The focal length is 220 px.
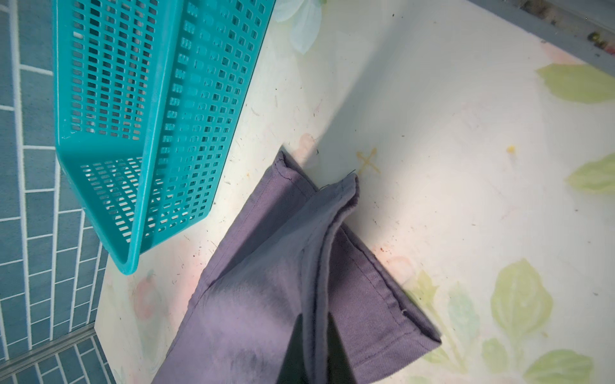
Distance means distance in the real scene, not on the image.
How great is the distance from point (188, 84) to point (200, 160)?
8.0cm

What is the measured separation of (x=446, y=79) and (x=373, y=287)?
0.552 ft

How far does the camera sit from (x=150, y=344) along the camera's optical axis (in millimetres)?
498

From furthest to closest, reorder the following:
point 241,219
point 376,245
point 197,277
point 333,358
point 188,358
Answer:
point 188,358, point 197,277, point 241,219, point 376,245, point 333,358

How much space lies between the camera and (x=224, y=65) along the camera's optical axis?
21.6 cm

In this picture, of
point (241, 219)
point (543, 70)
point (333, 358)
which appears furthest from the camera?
point (241, 219)

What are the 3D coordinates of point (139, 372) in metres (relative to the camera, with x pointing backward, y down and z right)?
(-0.558, 0.425, -0.440)

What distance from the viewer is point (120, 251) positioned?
25.3 cm

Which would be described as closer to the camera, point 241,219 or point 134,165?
point 241,219

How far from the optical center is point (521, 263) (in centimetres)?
14.7

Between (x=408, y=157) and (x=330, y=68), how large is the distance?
10.6 cm

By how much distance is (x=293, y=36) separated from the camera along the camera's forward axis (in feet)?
0.715

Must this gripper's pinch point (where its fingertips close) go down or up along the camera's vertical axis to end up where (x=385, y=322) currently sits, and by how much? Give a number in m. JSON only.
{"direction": "down", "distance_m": 0.056}

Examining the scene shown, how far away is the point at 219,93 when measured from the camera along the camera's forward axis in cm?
22.5

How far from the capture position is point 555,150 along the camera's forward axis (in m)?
0.133

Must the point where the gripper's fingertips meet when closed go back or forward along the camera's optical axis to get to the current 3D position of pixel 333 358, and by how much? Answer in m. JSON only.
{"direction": "back", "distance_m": 0.027}

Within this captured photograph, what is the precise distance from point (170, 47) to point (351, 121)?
0.153 m

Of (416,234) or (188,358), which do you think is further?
(188,358)

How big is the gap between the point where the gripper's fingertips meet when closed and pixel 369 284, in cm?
12.1

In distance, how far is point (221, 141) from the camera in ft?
0.857

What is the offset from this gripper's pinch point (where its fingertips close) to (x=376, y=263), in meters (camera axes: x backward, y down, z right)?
(-0.102, 0.006, 0.061)

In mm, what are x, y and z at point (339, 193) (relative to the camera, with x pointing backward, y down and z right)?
(-201, -3, 29)

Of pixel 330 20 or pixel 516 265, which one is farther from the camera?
pixel 330 20

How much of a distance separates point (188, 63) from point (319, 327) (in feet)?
0.698

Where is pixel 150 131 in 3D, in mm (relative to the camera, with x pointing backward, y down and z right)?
(-184, -52, -135)

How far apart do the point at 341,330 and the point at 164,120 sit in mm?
246

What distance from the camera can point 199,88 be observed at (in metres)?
0.204
